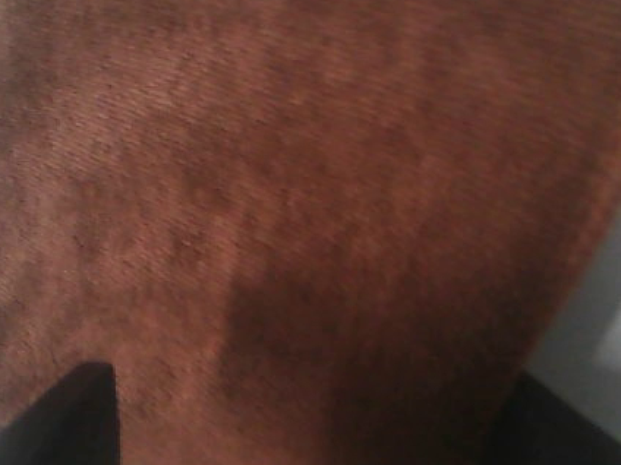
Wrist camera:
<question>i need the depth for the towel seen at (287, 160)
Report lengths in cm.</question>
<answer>12.0 cm</answer>
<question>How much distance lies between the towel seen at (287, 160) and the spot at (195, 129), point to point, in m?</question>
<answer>0.020 m</answer>
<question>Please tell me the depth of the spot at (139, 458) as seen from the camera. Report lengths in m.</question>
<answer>0.149 m</answer>
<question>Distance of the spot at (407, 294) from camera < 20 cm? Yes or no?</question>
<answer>yes</answer>
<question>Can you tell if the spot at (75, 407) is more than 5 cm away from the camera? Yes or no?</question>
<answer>yes</answer>
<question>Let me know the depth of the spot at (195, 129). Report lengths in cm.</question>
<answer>13.0 cm</answer>
